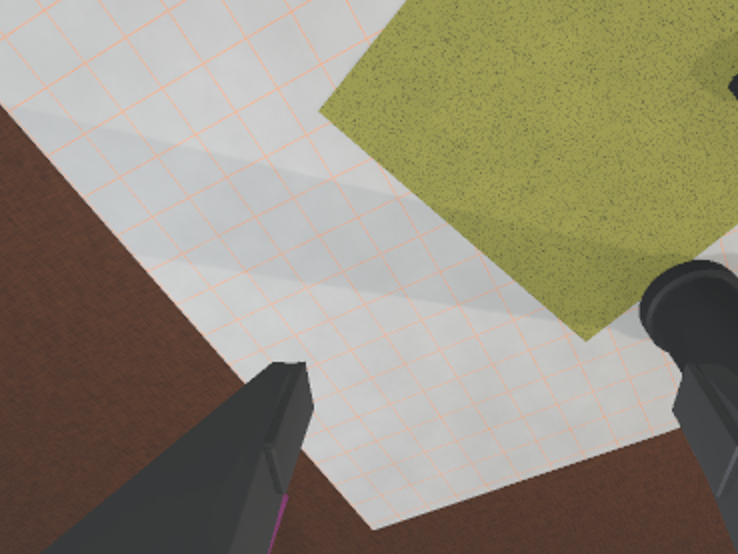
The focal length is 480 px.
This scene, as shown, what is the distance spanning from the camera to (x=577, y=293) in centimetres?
40.2

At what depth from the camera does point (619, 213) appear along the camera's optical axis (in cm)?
36.1

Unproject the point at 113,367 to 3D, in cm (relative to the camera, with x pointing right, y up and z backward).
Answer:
(-83.9, -30.0, -183.2)

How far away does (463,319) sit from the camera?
43.4 cm

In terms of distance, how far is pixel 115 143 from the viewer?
404 mm

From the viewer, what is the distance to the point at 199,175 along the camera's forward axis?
1.331ft

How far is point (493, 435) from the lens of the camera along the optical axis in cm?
49.7

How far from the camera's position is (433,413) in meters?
0.494

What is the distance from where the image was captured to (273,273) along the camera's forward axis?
440 millimetres

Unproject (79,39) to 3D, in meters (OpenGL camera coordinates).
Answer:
(-0.198, 0.169, -0.369)

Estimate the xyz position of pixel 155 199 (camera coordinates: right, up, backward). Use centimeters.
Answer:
(-16.7, 6.5, -42.2)

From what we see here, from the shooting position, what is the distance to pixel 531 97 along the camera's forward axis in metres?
0.331
